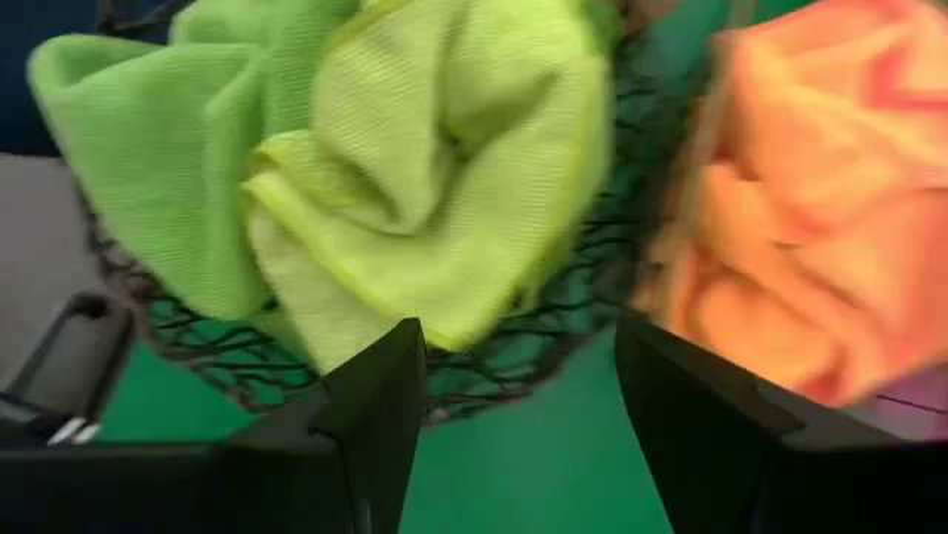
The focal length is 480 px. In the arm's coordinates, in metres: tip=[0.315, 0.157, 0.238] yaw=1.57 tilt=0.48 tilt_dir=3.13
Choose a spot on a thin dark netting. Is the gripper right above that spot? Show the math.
Thin dark netting: at (489, 364)
Where the gripper would land: (488, 333)
Gap right in the image ≈ 0.000 m
Gap up in the image ≈ -0.017 m
Image right, in the arm's axes = (cos(yaw), sin(yaw)) = (cos(1.57), sin(1.57)) = (0.001, 1.000)
Image up, in the arm's axes = (-sin(yaw), cos(yaw)) = (-1.000, 0.001)
Move = gap right × image right + gap up × image up = 0.000 × (0.001, 1.000) + (-0.017) × (-1.000, 0.001) = (0.017, 0.000) m
Target = tip + move = (0.315, 0.157) + (0.017, 0.000) = (0.332, 0.157) m
Distance to move = √(0.017² + 0.000²) = 0.017 m
Lined up (within 0.02 m)? 0.017 < 0.02, so yes
